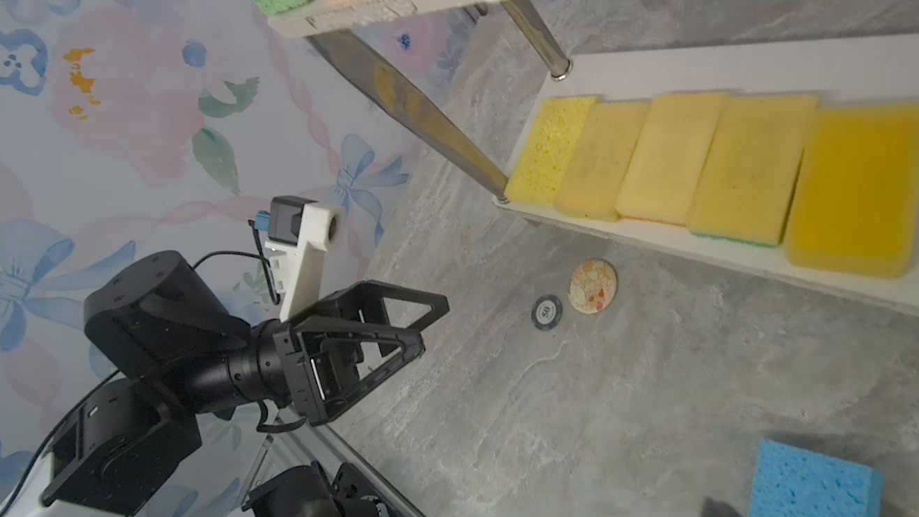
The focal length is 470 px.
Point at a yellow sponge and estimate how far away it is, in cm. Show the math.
Pixel: (865, 161)
Opposite edges: (844, 271), (872, 106)
Size in pixels = √((872 - 844)² + (271 - 106)²) = 167 px
True size ≈ 11.2 cm
Distance from the camera = focal length × true size / size in pixels = 470 × 11.2 / 167 = 31.5 cm
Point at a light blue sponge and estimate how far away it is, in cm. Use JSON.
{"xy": [813, 495], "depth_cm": 31.6}
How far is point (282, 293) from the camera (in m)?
0.363
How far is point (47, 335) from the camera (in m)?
0.548
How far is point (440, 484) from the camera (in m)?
0.537
